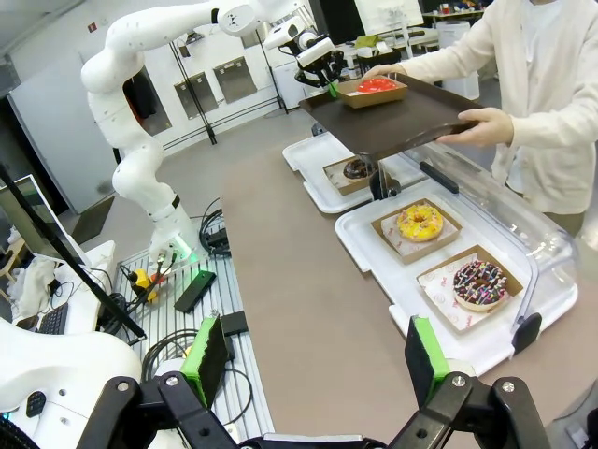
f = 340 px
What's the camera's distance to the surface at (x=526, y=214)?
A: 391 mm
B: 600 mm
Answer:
A
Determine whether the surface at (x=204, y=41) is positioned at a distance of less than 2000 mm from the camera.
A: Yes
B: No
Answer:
B
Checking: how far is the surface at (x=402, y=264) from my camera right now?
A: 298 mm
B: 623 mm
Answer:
B
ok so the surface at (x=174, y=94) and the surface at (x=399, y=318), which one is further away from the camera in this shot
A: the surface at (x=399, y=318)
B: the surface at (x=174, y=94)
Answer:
B
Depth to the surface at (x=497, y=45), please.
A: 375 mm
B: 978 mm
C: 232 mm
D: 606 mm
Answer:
D
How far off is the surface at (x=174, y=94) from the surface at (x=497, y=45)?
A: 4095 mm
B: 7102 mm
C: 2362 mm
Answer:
A
